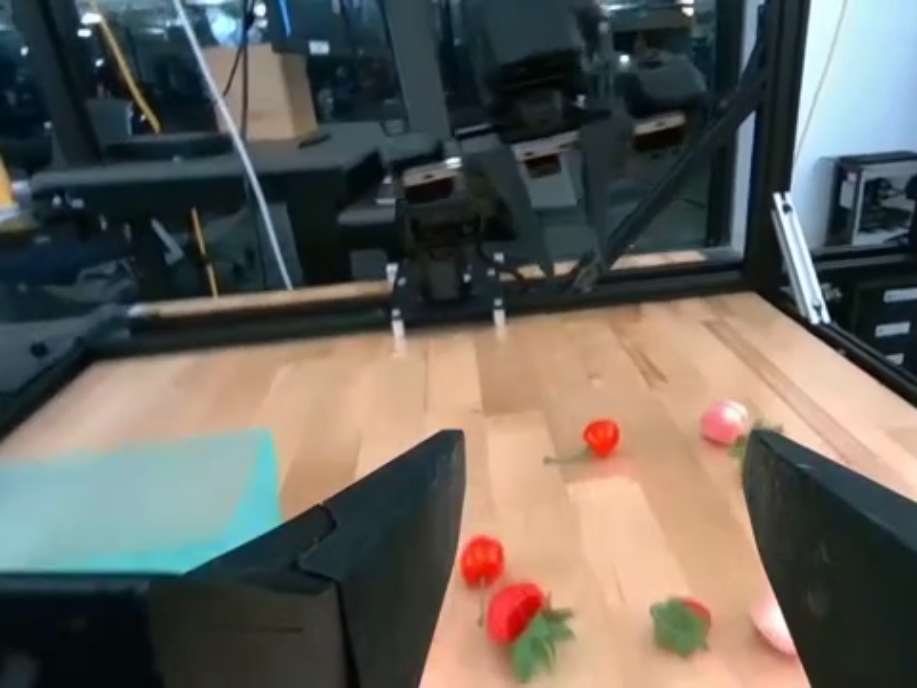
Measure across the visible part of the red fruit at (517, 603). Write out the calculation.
Actual size ≈ 2.9 cm
Opposite edges: (490, 635), (532, 586)
Apparent size = √((532 - 490)² + (635 - 586)²) = 65 px
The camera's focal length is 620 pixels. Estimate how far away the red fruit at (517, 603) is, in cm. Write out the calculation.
Depth = focal length × actual size / apparent size = 620 × 2.9 / 65 = 27.7 cm
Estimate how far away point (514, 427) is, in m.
0.476
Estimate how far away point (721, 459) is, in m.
0.424
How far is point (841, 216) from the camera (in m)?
3.345
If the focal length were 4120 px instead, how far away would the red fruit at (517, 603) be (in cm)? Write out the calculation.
Depth = focal length × actual size / apparent size = 4120 × 2.9 / 65 = 183.8 cm
